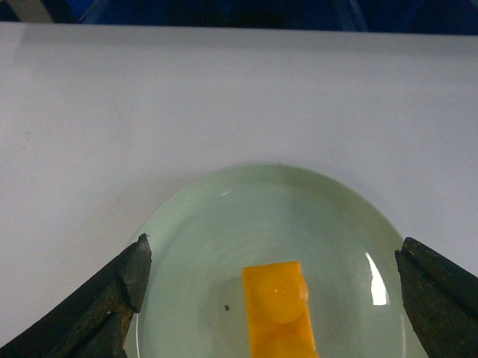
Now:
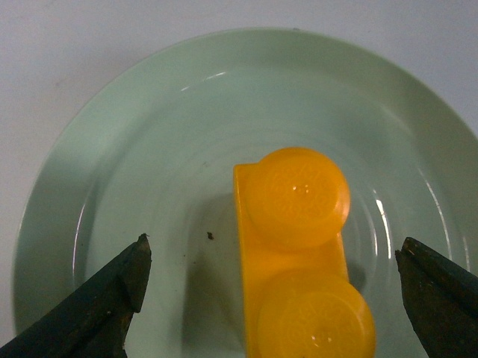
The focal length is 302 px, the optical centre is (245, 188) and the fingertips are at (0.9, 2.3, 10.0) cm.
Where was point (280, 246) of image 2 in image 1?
[271, 320]
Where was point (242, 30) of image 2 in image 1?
[248, 165]
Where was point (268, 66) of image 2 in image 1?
[265, 185]
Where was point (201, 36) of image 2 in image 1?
[221, 170]
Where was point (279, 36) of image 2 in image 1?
[273, 168]
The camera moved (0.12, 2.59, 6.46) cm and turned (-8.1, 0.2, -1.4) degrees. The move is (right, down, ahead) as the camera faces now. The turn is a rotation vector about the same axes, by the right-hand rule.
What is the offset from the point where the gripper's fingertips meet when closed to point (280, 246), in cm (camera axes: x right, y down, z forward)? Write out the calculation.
In image 1: (271, 320)
Lens distortion: small, but there's too little parallax to triangulate reliably
Depth by eye: about 8.0 cm
Right of the camera = (x - centre x) * depth / focal length = (280 - 245) * 8.0 / 302 = 0.9 cm
Down from the camera = (y - centre y) * depth / focal length = (246 - 188) * 8.0 / 302 = 1.5 cm
Offset = (right, down, depth) - fingertips = (0.9, 1.5, 8.0) - (0.9, 2.3, 10.0) = (0.0, -0.8, -2.0) cm
If I closed now, would that point be between the fingertips? maybe
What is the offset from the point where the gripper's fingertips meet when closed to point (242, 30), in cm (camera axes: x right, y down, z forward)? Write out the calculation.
In image 1: (248, 165)
Lens distortion: small
Corrected for the turn = (248, 165) rotated by (8.1, -0.2, 1.4) degrees = (248, 121)
Shift in y = 121 - 30 = 91 px
Pixels from centre = 121 - 188 = -67 px
Depth = (focal length * move down - pixels from centre * move ahead) / shift = (302 * 2.59 - (-67) * 6.46) / 91 = (782.18 - (-432.82)) / 91 = 1215 / 91 = 13.4 cm
Right of the camera = (x - centre x) * depth / focal length = (242 - 245) * 13.4 / 302 = -0.1 cm
Down from the camera = (y - centre y) * depth / focal length = (30 - 188) * 13.4 / 302 = -7.0 cm
Offset = (right, down, depth) - fingertips = (-0.1, -7.0, 13.4) - (0.9, 2.3, 10.0) = (-1.0, -9.3, 3.4) cm
If I closed now, would that point be between the fingertips? no
